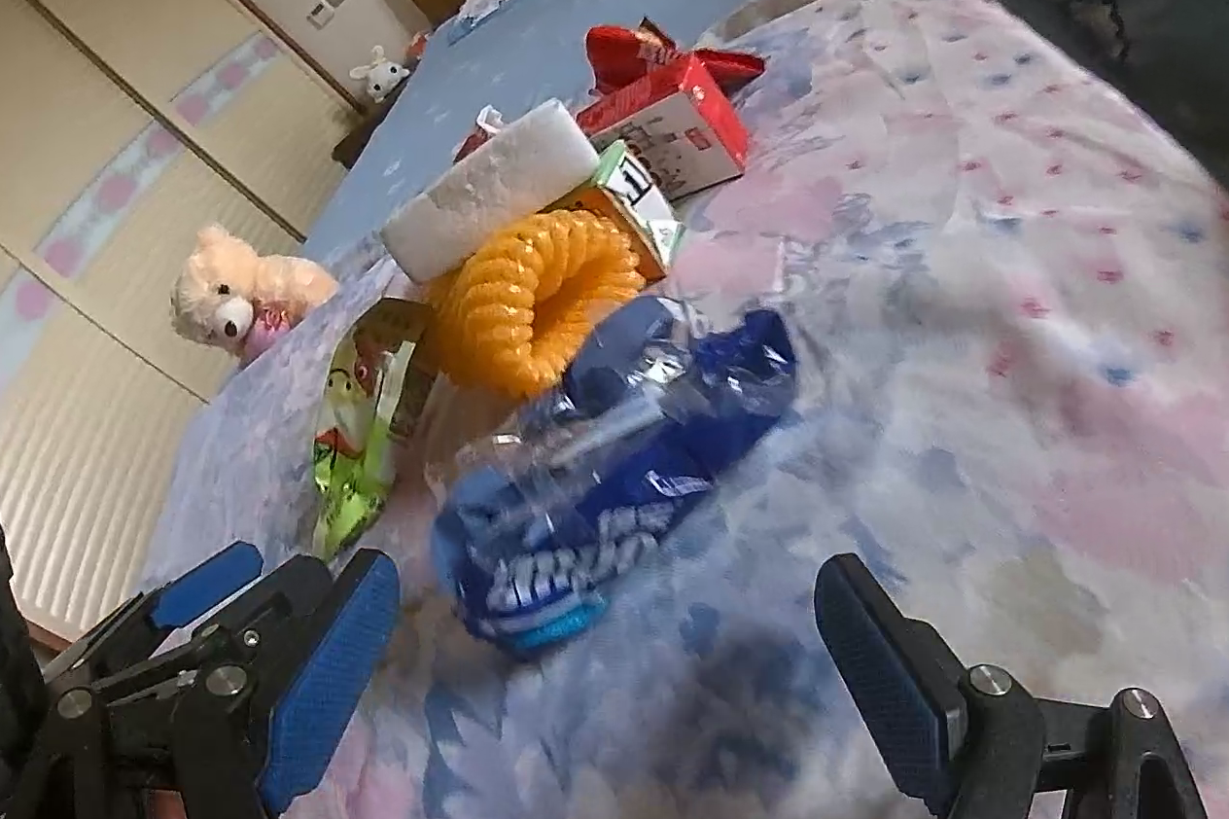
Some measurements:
<question>Would a depth camera at this viewpoint give the white block at [538, 159] a greater depth reading than the teddy bear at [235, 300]?</question>
<answer>no</answer>
<question>Laying a cloth over one half of the frame, right or left, which half leaves the teddy bear uncovered?</question>
<answer>right</answer>
<question>Which half of the picture (left or right) would you mask so that the teddy bear disappears?</question>
<answer>left</answer>
<question>If the photo is rotated 90 degrees clockwise, which ends up farther left: the blue wrapper or the teddy bear?</question>
<answer>the blue wrapper</answer>
